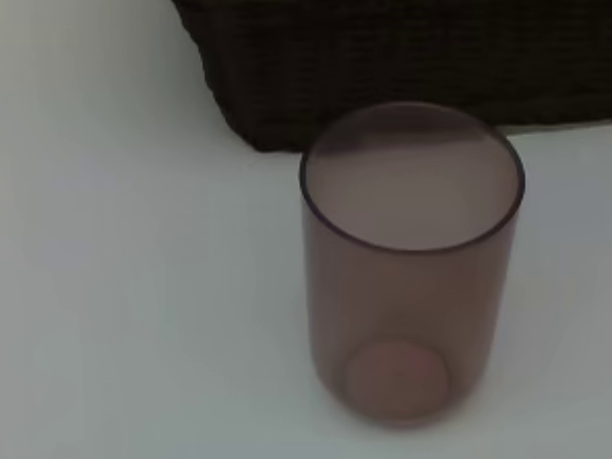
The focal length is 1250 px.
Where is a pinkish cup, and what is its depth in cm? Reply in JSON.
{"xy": [408, 255], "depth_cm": 35.3}
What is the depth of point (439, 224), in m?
0.403
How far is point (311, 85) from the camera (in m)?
0.486
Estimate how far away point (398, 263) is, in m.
0.355
